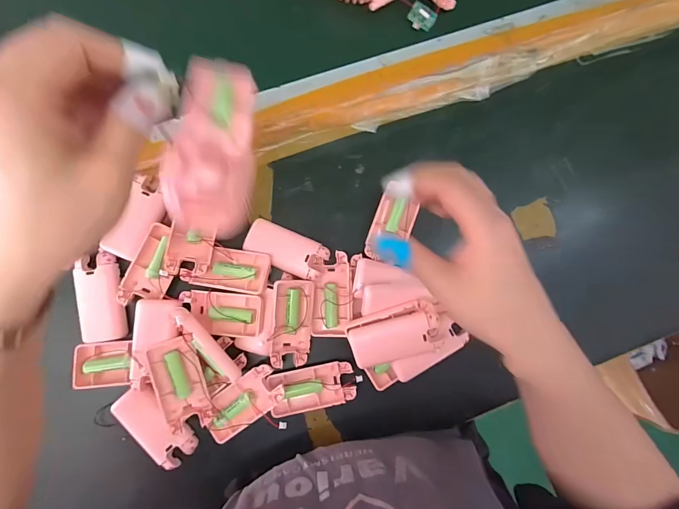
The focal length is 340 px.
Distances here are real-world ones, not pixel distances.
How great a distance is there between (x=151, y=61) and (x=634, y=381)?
1115 mm

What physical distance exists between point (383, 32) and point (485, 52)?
0.128 metres

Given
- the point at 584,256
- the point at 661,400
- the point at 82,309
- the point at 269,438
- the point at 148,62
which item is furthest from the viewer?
the point at 661,400

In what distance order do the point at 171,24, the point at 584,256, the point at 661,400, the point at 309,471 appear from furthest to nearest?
the point at 661,400 → the point at 584,256 → the point at 171,24 → the point at 309,471

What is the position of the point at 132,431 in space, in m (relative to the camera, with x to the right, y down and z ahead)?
(-0.218, 0.187, 0.355)

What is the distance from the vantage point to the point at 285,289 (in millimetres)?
368

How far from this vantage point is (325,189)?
1.351 ft

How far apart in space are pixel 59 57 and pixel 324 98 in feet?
0.954

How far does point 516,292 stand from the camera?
0.689 ft

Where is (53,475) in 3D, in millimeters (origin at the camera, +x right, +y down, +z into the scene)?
(-348, 269, 410)

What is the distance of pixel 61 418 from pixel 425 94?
607mm

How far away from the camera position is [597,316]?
2.158 feet

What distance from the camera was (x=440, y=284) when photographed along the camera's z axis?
21.6 centimetres

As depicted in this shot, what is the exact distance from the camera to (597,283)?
2.123ft

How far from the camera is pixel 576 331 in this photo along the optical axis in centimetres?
72.3

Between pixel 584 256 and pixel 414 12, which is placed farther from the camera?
pixel 584 256

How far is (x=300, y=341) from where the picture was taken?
15.03 inches

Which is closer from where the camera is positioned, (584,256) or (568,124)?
(568,124)

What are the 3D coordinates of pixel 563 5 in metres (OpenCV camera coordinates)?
(0.276, -0.307, 0.415)

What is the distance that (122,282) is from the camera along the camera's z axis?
36.5 cm

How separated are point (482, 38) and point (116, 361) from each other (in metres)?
0.560

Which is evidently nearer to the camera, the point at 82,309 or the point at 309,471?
the point at 309,471
